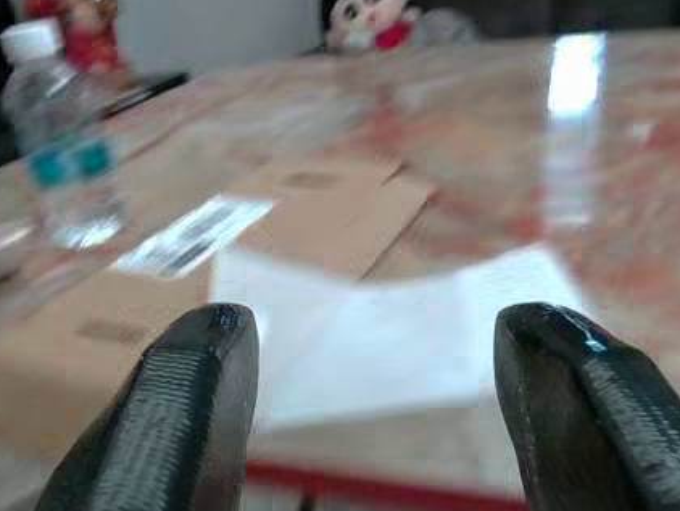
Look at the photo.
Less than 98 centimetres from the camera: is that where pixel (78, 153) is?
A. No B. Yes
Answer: B
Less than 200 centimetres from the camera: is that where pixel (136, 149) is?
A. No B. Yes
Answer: B
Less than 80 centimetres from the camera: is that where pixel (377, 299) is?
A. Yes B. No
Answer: A
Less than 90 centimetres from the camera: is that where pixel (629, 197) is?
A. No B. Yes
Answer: B
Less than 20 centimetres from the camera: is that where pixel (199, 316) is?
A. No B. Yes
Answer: B
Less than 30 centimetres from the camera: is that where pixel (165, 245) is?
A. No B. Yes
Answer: A
